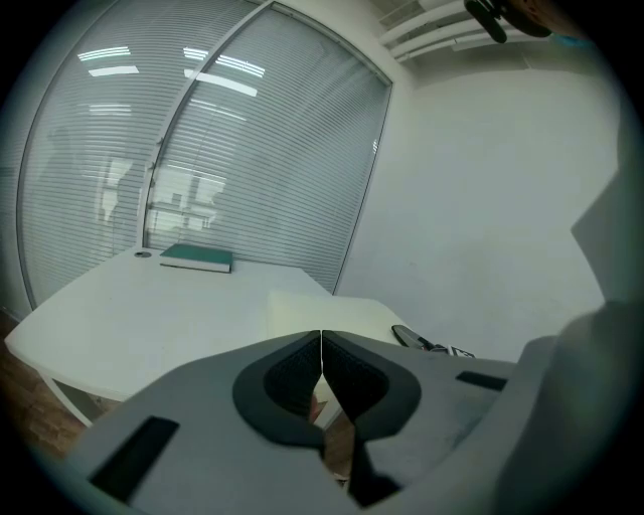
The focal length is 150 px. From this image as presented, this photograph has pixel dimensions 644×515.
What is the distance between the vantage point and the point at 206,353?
20.1cm

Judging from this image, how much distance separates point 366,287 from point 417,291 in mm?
373

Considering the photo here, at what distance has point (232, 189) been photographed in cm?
58.6

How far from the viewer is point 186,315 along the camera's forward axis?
25.6 centimetres

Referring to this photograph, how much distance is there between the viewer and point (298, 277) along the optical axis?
0.705 metres

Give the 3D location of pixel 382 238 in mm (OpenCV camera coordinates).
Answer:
(432, -131, 1049)

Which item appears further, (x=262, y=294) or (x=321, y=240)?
(x=321, y=240)

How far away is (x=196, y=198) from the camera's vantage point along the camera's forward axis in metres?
0.518

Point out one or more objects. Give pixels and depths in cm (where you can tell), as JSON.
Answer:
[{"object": "green book", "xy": [198, 259], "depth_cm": 46.2}, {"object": "board", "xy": [323, 308]}]

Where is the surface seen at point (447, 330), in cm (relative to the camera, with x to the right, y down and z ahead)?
(73.2, 43.4, 69.6)

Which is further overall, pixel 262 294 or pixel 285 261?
pixel 285 261

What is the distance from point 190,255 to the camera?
458 millimetres

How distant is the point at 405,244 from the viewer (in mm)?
930

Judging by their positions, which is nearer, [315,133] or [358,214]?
[315,133]

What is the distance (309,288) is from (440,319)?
2.647 ft

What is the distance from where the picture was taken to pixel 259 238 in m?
0.710

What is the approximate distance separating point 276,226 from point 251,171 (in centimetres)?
28.9

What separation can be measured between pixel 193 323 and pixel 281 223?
589mm
